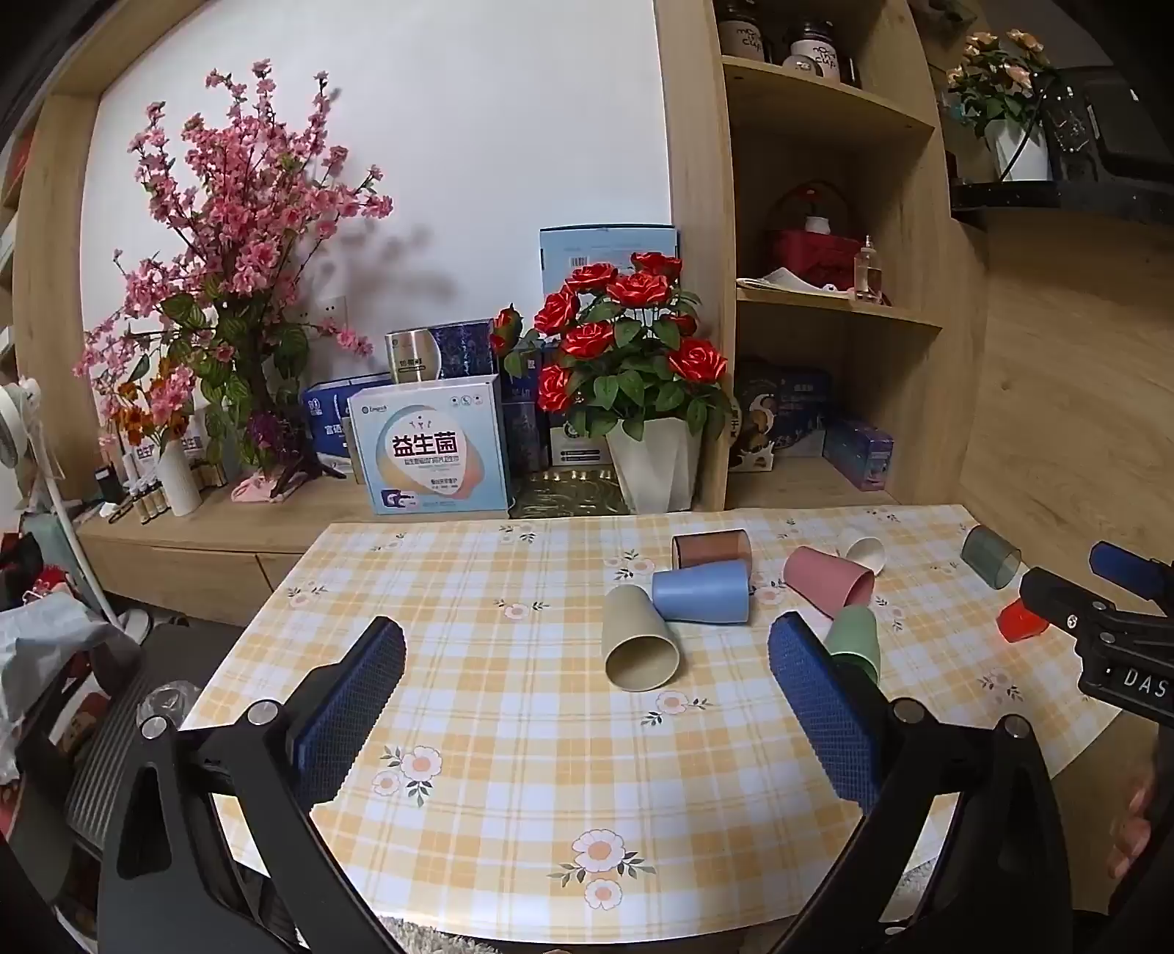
From the camera's view, to catch the pink blossom arrangement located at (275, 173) before it topples sideways into the beige cup located at (642, 654), put the support on its left or right side?
A: right
B: left
Answer: A
Which should a helper touch first if told to work through the objects from right to left in this photo, the pink blossom arrangement or the red cup located at (829, 581)?
A: the red cup
B: the pink blossom arrangement
Answer: A
An instruction says 'move ___ from the beige cup located at (642, 654) to reach the green cup located at (853, 643)' in the camera's view. Which word would make it wrong, left or right?
A: right
B: left
Answer: B
If each half of the frame held a separate inventory, which half's inventory, right or left, would contain the green cup located at (853, 643)?
A: right
B: left
Answer: A
